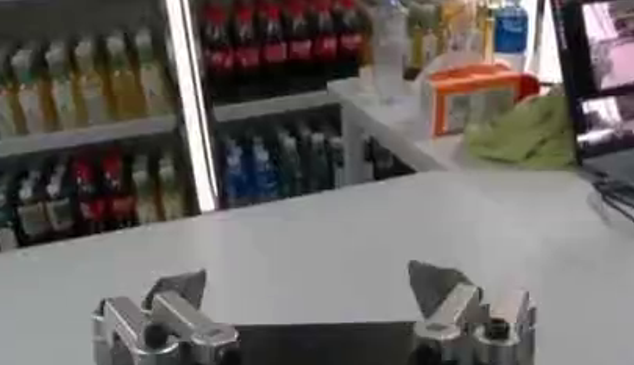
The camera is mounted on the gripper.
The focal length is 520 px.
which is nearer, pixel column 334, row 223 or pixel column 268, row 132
pixel column 334, row 223
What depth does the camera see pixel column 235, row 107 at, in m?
about 1.34 metres
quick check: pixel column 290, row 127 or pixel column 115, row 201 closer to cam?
pixel column 115, row 201
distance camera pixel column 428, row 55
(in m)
about 1.47 metres
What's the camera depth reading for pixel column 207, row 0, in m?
about 1.50 metres
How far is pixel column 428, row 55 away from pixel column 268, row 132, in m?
about 0.52 metres
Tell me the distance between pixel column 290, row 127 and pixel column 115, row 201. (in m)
about 0.55 metres
